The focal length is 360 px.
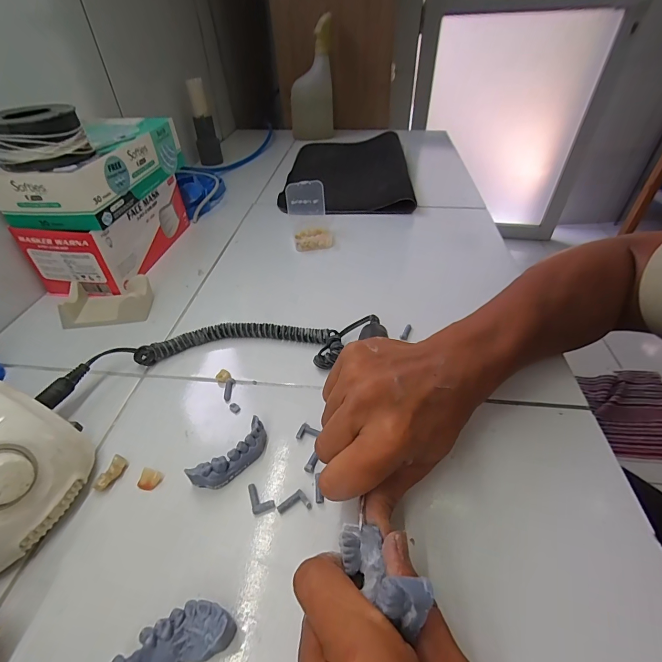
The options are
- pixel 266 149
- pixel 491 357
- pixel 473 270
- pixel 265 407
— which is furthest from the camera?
pixel 266 149

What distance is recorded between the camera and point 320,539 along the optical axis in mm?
234

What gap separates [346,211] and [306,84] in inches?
17.02

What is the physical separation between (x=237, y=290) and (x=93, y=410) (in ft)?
1.414

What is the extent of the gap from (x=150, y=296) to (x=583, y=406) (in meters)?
0.448

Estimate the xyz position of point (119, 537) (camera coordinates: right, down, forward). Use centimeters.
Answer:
(-14.2, 13.8, 23.6)

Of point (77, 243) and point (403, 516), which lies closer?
point (403, 516)

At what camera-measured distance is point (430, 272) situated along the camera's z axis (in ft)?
2.303

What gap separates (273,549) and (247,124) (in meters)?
1.022

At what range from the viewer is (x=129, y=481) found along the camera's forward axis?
26.3 centimetres

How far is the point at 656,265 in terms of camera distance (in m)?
0.303

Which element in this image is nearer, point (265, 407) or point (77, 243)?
point (265, 407)

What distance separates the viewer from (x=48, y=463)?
0.764ft

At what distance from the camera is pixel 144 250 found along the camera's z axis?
455 millimetres

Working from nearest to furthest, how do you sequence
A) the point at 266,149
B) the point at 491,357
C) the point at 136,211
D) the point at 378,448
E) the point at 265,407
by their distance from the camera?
1. the point at 378,448
2. the point at 491,357
3. the point at 265,407
4. the point at 136,211
5. the point at 266,149

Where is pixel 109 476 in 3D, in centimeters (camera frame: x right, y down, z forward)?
(-16.4, 10.8, 26.0)

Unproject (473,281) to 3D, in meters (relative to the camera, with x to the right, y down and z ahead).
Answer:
(0.289, -0.100, 0.725)

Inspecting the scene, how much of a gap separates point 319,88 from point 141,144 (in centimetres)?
55.6

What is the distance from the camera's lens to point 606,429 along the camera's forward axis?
1107mm

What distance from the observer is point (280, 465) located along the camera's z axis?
273 millimetres

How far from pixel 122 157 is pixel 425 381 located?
39.6 cm

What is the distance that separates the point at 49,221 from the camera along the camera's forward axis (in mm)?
367

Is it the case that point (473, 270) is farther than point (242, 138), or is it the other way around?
point (242, 138)
